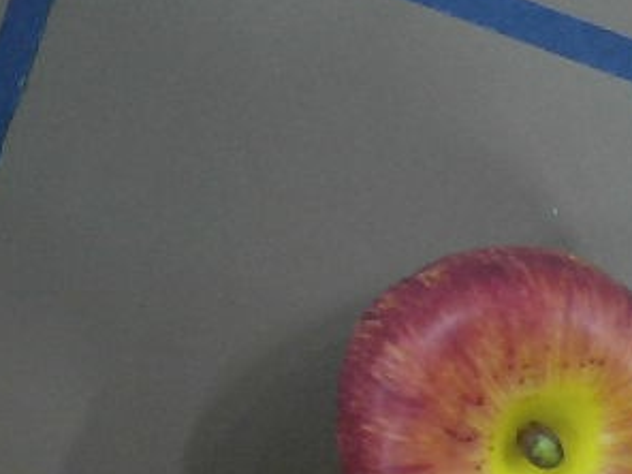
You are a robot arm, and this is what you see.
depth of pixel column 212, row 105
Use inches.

9 inches

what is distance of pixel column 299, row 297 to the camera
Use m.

0.23 meters

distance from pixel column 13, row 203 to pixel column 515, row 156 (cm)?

12 centimeters

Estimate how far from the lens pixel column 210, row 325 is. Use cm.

23 centimeters

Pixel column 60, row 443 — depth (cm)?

24 centimeters

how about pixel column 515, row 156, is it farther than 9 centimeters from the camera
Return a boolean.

True

